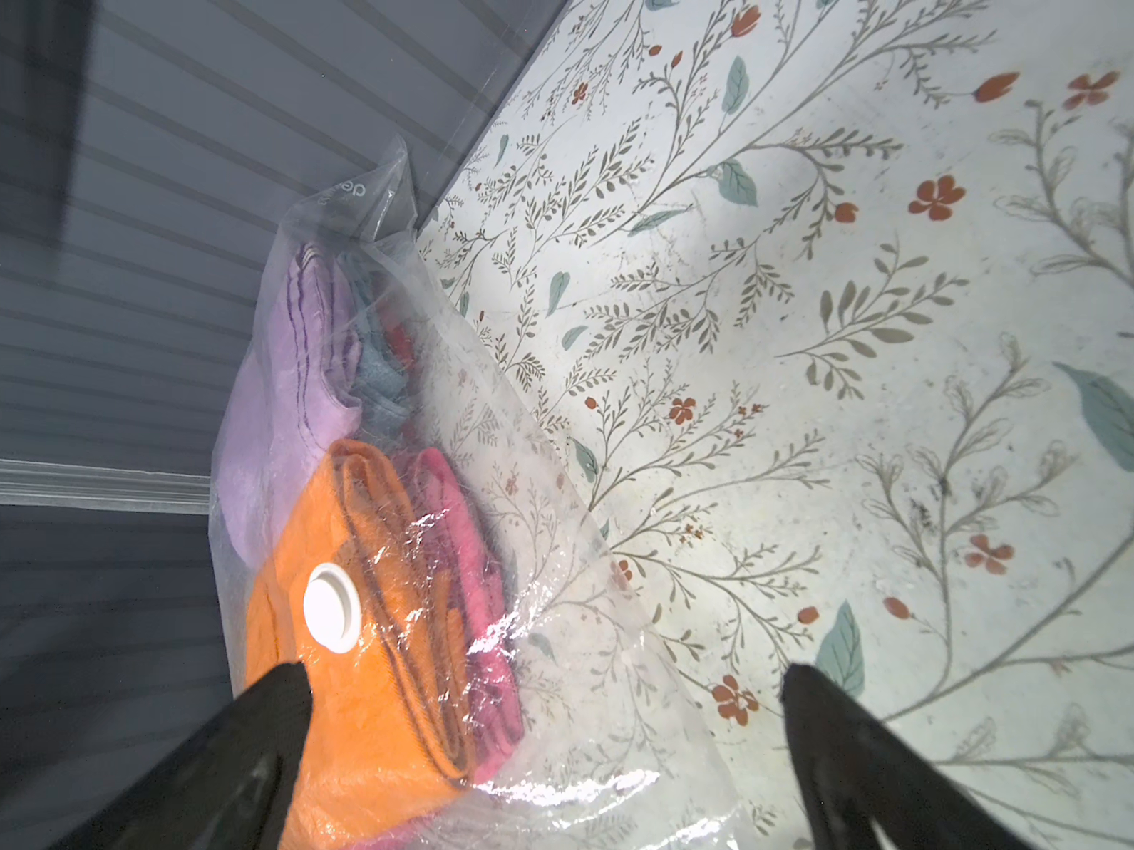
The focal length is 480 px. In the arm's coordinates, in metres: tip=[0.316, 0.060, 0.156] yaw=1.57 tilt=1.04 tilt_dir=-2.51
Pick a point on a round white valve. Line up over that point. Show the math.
Round white valve: pixel (331, 592)
Spot straight below the gripper: (814, 640)
Gap right in the image ≈ -0.264 m
Gap up in the image ≈ 0.012 m
Image right, in the arm's axes = (cos(yaw), sin(yaw)) = (cos(1.57), sin(1.57)) = (0.001, 1.000)
Image up, in the arm's axes = (-sin(yaw), cos(yaw)) = (-1.000, 0.001)
Move = gap right × image right + gap up × image up = -0.264 × (0.001, 1.000) + 0.012 × (-1.000, 0.001) = (-0.012, -0.264) m
New position = tip + move = (0.316, 0.060) + (-0.012, -0.264) = (0.304, -0.204) m
Distance to move = √((-0.012)² + (-0.264)²) = 0.264 m
Already lined up (within 0.02 m)? 0.264 ≥ 0.02, so no
